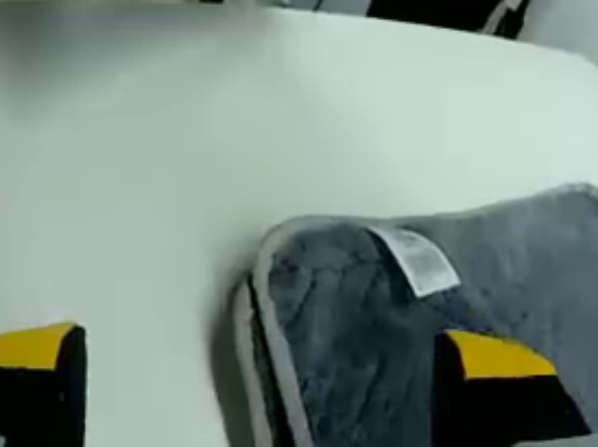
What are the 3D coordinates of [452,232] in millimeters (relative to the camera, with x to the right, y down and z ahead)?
(89, 8, 259)

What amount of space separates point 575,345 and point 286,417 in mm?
177

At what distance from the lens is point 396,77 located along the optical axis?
1.390ft

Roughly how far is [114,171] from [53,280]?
0.252 ft

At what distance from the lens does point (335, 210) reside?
10.61 inches

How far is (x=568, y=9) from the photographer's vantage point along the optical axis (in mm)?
2002

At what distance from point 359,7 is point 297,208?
6.642ft

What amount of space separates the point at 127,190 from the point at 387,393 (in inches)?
6.31

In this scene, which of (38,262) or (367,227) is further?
(367,227)

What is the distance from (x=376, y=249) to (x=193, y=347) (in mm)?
94

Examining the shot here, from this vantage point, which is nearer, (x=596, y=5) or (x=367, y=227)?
(x=367, y=227)

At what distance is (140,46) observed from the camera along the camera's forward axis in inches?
12.88

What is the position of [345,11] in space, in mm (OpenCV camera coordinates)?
(245, -1011, 2061)

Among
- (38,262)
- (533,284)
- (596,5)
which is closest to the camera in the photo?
(38,262)

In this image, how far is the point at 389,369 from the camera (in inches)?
7.29

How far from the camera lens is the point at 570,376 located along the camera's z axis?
21.1cm

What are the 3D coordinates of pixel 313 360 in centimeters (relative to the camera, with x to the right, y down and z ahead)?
(0.6, 5.4, 17.6)

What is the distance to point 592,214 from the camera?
331 millimetres

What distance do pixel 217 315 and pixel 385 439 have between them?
0.294ft

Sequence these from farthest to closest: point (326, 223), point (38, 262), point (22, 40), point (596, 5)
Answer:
point (596, 5) → point (22, 40) → point (326, 223) → point (38, 262)

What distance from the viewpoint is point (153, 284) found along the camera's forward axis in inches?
7.85

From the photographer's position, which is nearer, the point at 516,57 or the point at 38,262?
the point at 38,262

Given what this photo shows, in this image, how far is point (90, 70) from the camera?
11.31 inches
